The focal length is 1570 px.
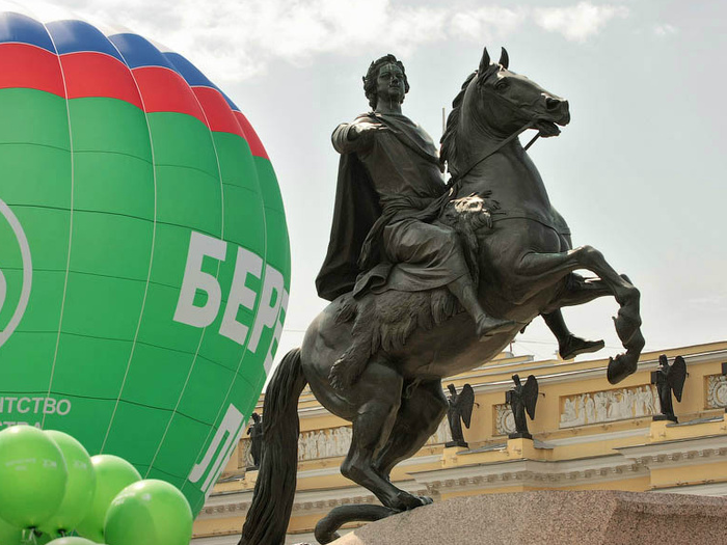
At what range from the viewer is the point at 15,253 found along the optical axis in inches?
732

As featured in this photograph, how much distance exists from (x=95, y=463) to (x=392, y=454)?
1840mm

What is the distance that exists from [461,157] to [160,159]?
42.5ft

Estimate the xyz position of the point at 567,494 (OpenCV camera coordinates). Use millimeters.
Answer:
(861, 938, 6598)

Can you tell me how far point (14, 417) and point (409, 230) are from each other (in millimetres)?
11869

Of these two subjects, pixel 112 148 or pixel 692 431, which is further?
pixel 692 431

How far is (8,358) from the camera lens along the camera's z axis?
18.5 meters

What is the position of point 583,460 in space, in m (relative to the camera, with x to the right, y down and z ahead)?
(4.84, 4.15, 34.49)

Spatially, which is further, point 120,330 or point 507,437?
point 507,437

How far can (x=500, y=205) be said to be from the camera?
7.36 metres

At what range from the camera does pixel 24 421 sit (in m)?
18.4

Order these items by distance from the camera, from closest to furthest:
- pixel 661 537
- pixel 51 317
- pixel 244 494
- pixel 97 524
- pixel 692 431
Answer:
1. pixel 661 537
2. pixel 97 524
3. pixel 51 317
4. pixel 692 431
5. pixel 244 494

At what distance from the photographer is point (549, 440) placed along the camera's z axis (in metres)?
35.4

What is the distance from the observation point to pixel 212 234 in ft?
67.4

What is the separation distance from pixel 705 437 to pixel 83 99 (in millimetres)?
16900

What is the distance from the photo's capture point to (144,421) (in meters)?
19.8

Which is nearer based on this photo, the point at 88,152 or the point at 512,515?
the point at 512,515

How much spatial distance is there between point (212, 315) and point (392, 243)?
1291 cm

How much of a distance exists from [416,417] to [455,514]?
1.10 meters

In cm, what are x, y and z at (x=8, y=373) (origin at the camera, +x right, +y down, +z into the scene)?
(-418, 119, 1848)

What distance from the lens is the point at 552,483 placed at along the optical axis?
114ft

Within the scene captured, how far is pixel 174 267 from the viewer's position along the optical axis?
65.1 feet

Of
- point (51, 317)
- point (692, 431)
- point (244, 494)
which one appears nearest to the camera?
point (51, 317)
